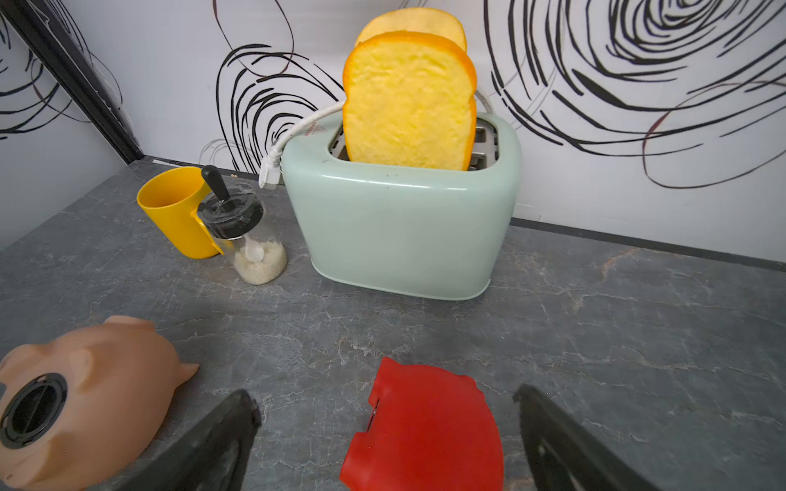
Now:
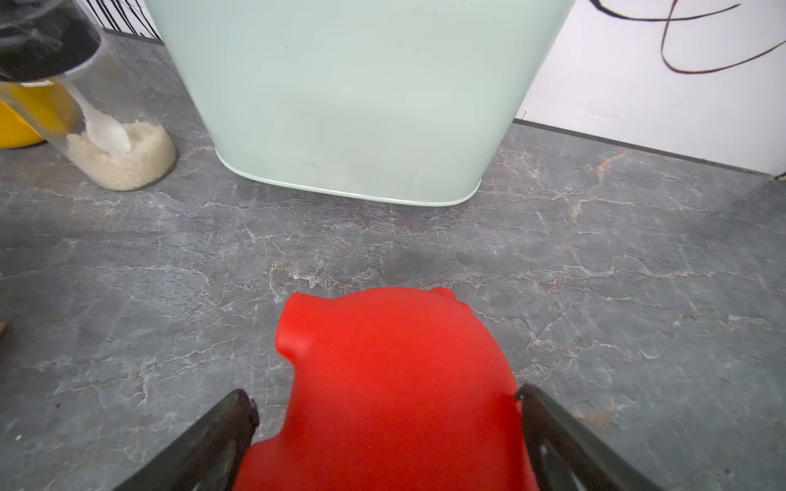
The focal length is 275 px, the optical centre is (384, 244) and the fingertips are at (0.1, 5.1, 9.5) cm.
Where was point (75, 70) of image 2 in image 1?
[250, 228]
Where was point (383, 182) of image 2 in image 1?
[415, 285]
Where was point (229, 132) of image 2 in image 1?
[323, 253]
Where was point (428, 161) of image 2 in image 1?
[442, 274]
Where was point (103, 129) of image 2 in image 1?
[252, 249]
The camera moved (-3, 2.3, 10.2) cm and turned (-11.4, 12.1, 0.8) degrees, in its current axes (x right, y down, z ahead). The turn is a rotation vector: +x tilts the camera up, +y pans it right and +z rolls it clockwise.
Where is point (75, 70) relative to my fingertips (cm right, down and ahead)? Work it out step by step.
Match in image 1: (250, 228)
Lens distortion: small, but non-square pixels can throw off triangulation
Depth: about 15.6 cm
Right of the camera: about -17.6 cm
Down from the camera: about -9.2 cm
From the fingertips = (right, down, depth) - fingertips = (-17.6, -9.2, 15.6) - (0.1, 5.1, 9.5) = (-17.7, -14.3, 6.1) cm
Is that point where the fingertips would close? no
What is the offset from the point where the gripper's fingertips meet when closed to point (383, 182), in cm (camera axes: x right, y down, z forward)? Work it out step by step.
Match in image 1: (415, 285)
Lens distortion: small, but non-square pixels can throw off triangulation
Depth: about 20.5 cm
Right of the camera: about 0.0 cm
Down from the camera: about -4.3 cm
From the fingertips = (right, down, depth) - fingertips = (0.0, -4.3, 20.5) - (0.1, 5.1, 9.5) = (-0.1, -9.4, 11.0) cm
Is that point where the fingertips would close? no
